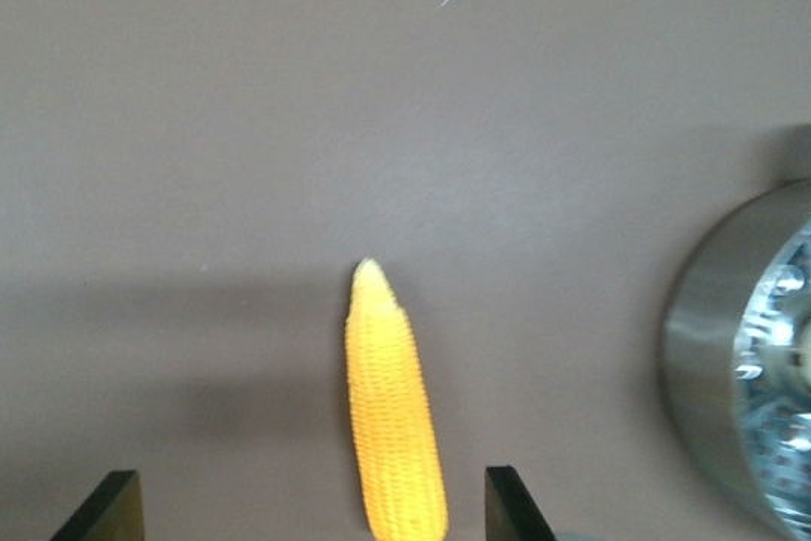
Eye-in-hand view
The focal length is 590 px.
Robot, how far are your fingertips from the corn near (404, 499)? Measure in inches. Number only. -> 7.7
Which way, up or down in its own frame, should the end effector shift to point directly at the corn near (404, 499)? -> down
